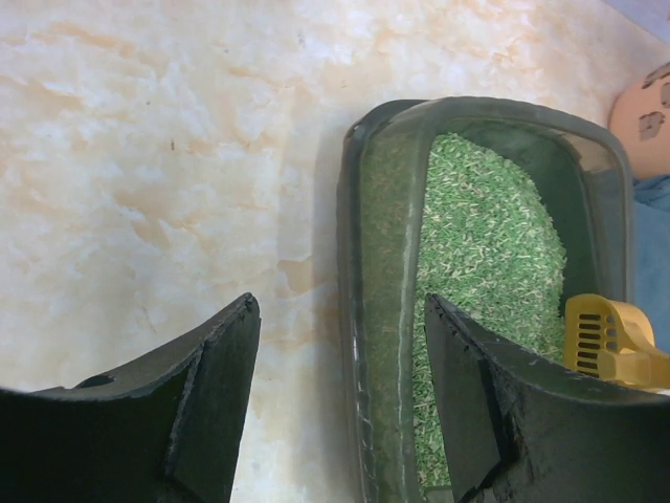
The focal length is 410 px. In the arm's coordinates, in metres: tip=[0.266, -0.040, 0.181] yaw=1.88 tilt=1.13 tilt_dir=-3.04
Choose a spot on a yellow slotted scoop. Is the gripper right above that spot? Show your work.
Yellow slotted scoop: at (610, 346)
Spot straight below the gripper: (253, 323)
Offset right in the image ~ 0.255 m
Offset up in the image ~ -0.015 m
Image right, in the arm's axes = (cos(yaw), sin(yaw)) = (cos(1.88), sin(1.88)) = (-0.304, 0.953)
Image up, in the arm's axes = (-sin(yaw), cos(yaw)) = (-0.953, -0.304)
Move = offset right * image right + offset up * image up = 0.255 * (-0.304, 0.953) + (-0.015) * (-0.953, -0.304) = (-0.063, 0.248) m
Goal = tip + move = (0.266, -0.040) + (-0.063, 0.248) = (0.203, 0.208) m
Distance to move = sqrt((-0.063)**2 + 0.248**2) = 0.256 m
Lined up (within 0.02 m)? 0.256 >= 0.02, so no
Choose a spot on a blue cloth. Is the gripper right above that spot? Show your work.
Blue cloth: at (652, 193)
Spot straight below the gripper: (253, 323)
Offset right in the image ~ 0.409 m
Offset up in the image ~ 0.144 m
Image right, in the arm's axes = (cos(yaw), sin(yaw)) = (cos(1.88), sin(1.88)) = (-0.304, 0.953)
Image up, in the arm's axes = (-sin(yaw), cos(yaw)) = (-0.953, -0.304)
Move = offset right * image right + offset up * image up = 0.409 * (-0.304, 0.953) + 0.144 * (-0.953, -0.304) = (-0.262, 0.346) m
Goal = tip + move = (0.266, -0.040) + (-0.262, 0.346) = (0.004, 0.306) m
Distance to move = sqrt((-0.262)**2 + 0.346**2) = 0.434 m
Lined up (within 0.02 m)? 0.434 >= 0.02, so no
